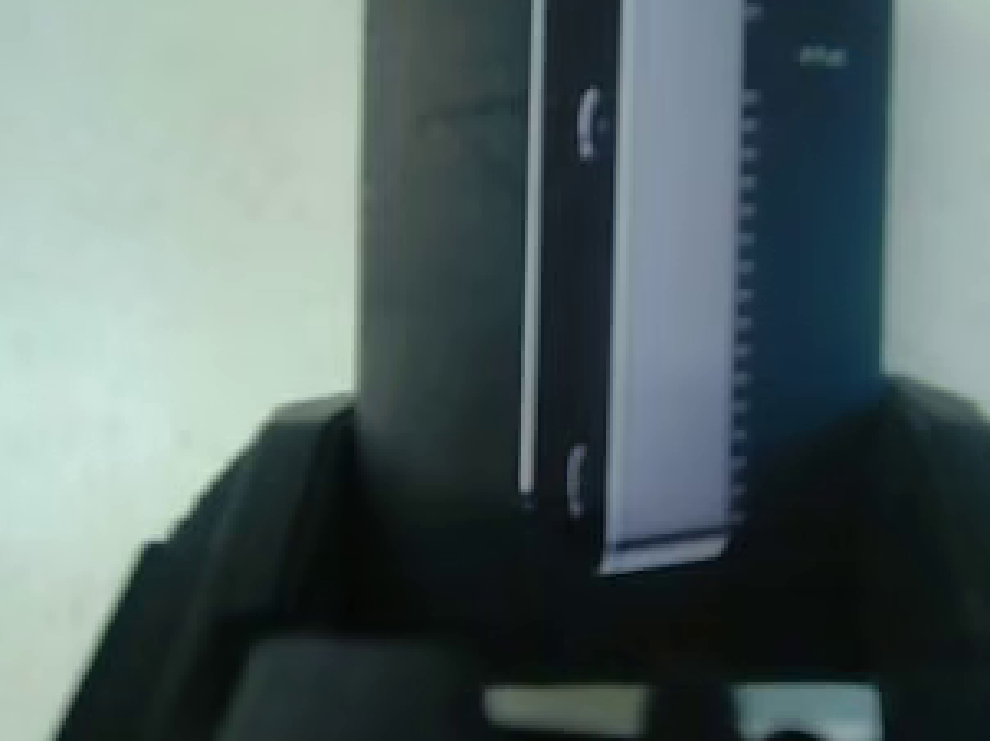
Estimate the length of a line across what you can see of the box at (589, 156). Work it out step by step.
Physical size ~ 5.5 cm
Opposite edges: (367, 151), (884, 164)
Size in the image = sqrt((884 - 367)**2 + (164 - 151)**2) = 517 px
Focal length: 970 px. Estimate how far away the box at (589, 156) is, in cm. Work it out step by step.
Depth = focal length * physical size / size in the image = 970 * 5.5 / 517 = 10.3 cm
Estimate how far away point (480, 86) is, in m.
0.098
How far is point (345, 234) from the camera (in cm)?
14.1
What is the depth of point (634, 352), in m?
0.095
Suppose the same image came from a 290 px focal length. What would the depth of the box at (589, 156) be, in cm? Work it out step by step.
Depth = focal length * physical size / size in the image = 290 * 5.5 / 517 = 3.1 cm
